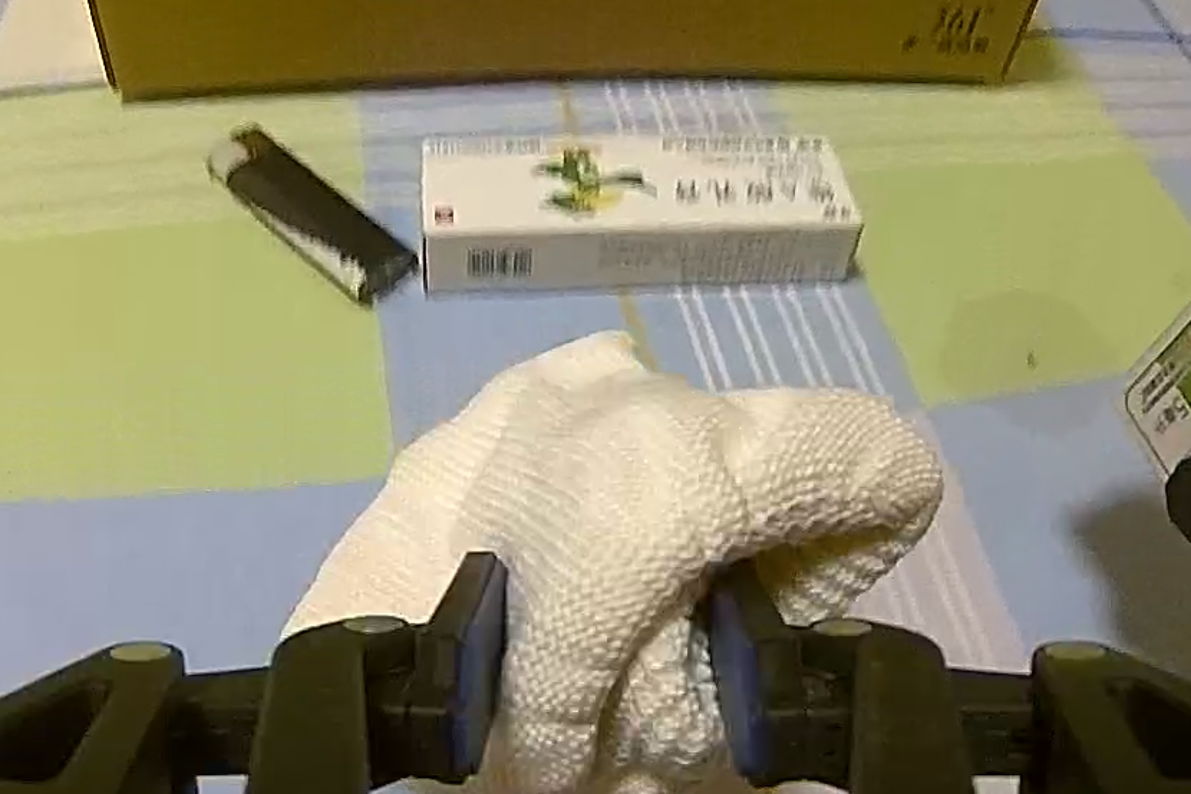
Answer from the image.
In the photo, is the black lighter further right or further left than the bunched white knitted glove?
left
is the white medicine box seen at (642, 211) left or right of the black lighter in this picture?
right
Is the white medicine box seen at (642, 211) too wide for the fingers, given they open to 1 in?
yes
Using the white medicine box seen at (642, 211) as the baseline, is the bunched white knitted glove farther from the camera or closer to it?
closer
